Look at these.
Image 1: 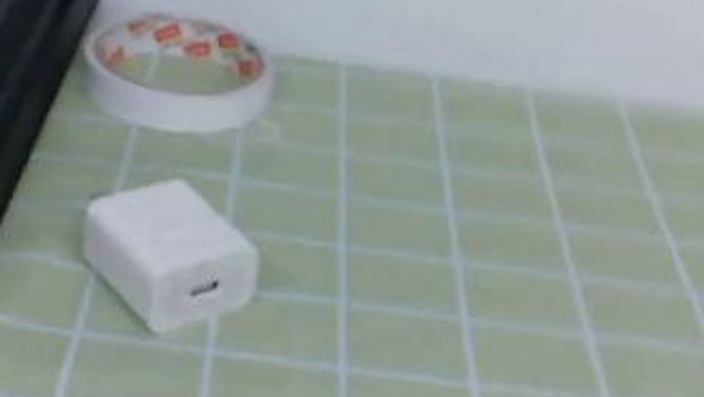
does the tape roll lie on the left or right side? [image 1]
Left.
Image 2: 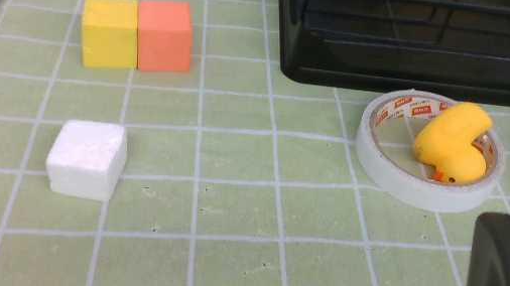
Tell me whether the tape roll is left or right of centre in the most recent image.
Right.
